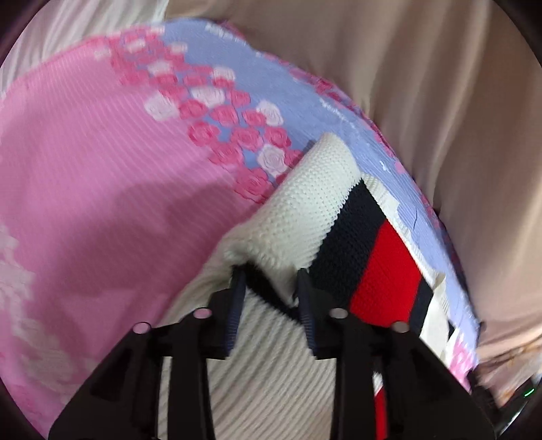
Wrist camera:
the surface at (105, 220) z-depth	11.3 cm
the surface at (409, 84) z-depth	26.2 cm
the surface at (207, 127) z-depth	17.9 cm
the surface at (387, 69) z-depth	27.5 cm
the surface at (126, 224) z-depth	12.0 cm
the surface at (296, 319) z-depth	13.8 cm
